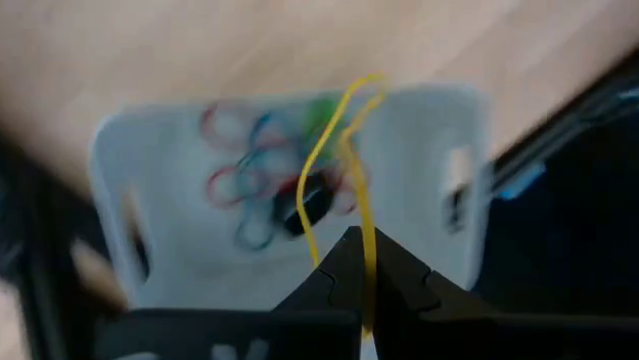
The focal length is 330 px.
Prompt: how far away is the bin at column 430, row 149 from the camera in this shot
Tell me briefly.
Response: Around 22.9 centimeters.

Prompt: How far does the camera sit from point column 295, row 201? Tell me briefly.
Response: Roughly 24.3 centimeters.

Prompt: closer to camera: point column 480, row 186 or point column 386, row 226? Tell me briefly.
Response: Point column 480, row 186 sits closer.

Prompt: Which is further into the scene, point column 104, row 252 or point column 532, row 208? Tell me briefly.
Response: Point column 532, row 208, it's more distant.

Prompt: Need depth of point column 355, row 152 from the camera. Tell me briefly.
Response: The depth is 25.0 centimeters.

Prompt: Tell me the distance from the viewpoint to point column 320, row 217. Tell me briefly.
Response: 24.6 centimeters.

